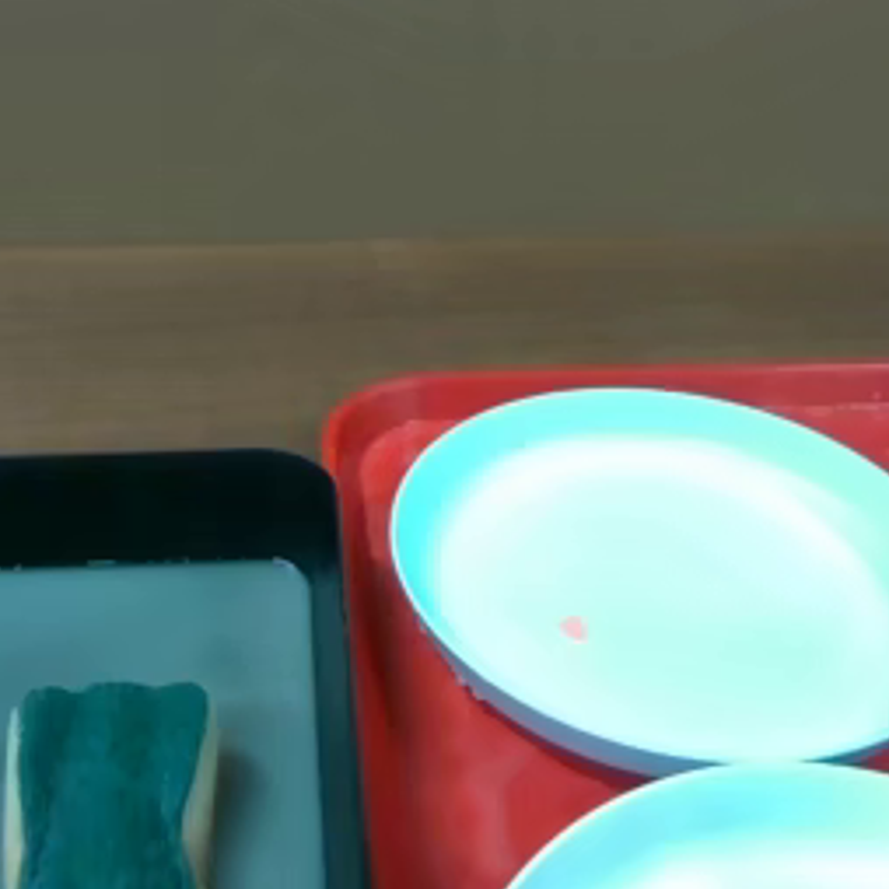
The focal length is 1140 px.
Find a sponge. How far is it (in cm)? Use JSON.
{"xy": [110, 747], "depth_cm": 27.3}
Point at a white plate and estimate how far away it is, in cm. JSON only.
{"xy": [694, 593], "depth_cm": 37.8}
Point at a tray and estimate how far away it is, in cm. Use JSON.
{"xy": [477, 789], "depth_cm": 30.5}
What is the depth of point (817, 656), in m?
0.355
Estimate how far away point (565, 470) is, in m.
0.434
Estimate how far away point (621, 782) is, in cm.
30.9
